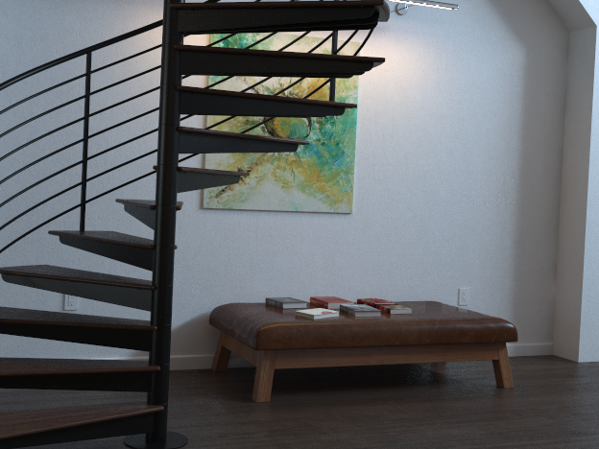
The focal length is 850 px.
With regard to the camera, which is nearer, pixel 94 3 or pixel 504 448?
pixel 504 448

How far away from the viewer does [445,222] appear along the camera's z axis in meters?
6.31

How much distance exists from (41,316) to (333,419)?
5.29 feet

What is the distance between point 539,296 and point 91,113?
3.79 meters

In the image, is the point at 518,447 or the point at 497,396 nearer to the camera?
the point at 518,447

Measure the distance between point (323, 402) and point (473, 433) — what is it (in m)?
0.90

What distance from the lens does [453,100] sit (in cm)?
628

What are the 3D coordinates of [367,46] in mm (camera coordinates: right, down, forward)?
(476, -1254, 5976)

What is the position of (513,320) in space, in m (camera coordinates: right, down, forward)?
(1.65, 0.74, 6.60)

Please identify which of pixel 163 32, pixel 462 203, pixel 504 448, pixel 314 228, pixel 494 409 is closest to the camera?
pixel 163 32

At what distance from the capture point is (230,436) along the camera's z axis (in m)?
4.17

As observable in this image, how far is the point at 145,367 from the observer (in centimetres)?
393

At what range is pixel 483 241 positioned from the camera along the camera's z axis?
6453mm

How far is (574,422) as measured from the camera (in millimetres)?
4738

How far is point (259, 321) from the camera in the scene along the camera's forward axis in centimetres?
496

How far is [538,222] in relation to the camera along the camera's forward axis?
6.64 metres

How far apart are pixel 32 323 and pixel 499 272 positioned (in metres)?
3.79

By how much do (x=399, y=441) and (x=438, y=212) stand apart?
95.7 inches

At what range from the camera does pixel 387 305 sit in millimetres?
5571

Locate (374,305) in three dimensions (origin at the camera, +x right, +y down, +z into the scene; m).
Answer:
(0.49, 0.53, 5.60)

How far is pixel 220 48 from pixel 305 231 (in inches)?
86.2

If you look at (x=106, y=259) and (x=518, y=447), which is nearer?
(x=518, y=447)

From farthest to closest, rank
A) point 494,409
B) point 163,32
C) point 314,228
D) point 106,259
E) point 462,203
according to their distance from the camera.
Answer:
point 462,203
point 314,228
point 106,259
point 494,409
point 163,32
